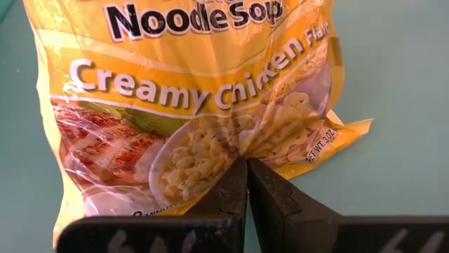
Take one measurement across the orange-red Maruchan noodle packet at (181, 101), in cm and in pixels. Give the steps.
Physical span ≈ 12.6 cm
Endpoints: (43, 119), (342, 81)
Apparent span = √((342 - 43)² + (119 - 81)²) = 301 px
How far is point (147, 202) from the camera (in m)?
0.09
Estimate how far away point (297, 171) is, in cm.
10.2
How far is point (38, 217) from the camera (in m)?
0.09
